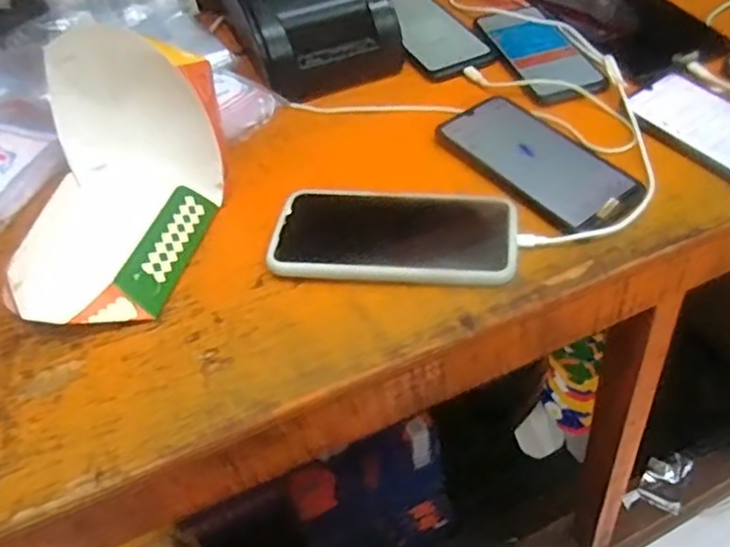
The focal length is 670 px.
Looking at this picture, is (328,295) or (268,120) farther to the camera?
(268,120)

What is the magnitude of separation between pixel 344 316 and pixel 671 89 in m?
0.36

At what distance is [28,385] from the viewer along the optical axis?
1.499 feet

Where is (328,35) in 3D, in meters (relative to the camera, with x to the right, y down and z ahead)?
(-0.026, -0.214, 0.619)

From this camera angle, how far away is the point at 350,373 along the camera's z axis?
0.42 m

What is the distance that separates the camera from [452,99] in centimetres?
61.3

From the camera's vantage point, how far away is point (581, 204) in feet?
1.58

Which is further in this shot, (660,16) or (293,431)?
(660,16)

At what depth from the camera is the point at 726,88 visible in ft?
1.83

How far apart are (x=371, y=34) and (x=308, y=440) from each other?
373mm

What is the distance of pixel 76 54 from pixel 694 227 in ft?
1.56

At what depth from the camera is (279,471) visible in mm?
449

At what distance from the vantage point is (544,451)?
1.08 metres

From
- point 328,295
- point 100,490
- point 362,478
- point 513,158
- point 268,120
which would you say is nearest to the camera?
point 100,490

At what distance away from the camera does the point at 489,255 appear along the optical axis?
17.93 inches

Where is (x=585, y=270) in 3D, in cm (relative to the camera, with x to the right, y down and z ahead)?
(15.6, -0.2, 44.8)

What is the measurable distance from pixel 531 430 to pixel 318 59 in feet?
2.37

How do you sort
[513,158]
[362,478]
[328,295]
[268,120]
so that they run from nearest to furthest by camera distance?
[328,295] < [513,158] < [268,120] < [362,478]

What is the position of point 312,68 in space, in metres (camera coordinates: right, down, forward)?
(-0.041, -0.185, 0.624)

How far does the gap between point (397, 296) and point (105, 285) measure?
184 millimetres

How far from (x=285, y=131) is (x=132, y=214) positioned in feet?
0.53

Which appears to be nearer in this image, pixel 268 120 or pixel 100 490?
pixel 100 490

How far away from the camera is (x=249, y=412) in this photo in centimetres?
41.4
